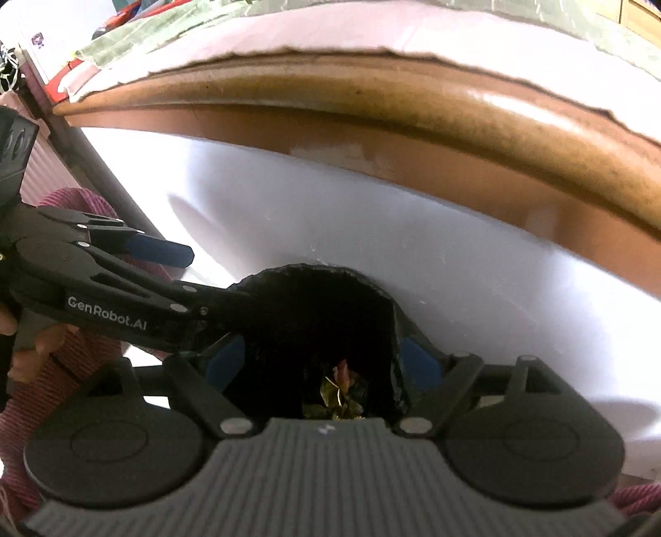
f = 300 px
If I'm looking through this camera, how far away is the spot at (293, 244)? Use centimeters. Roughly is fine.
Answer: 33 centimeters.
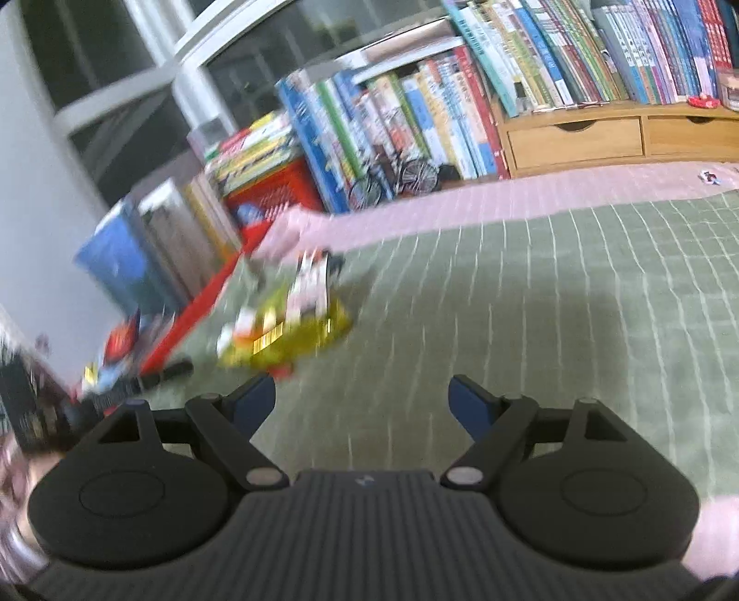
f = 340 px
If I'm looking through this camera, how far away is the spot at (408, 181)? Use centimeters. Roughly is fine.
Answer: 59 centimeters.
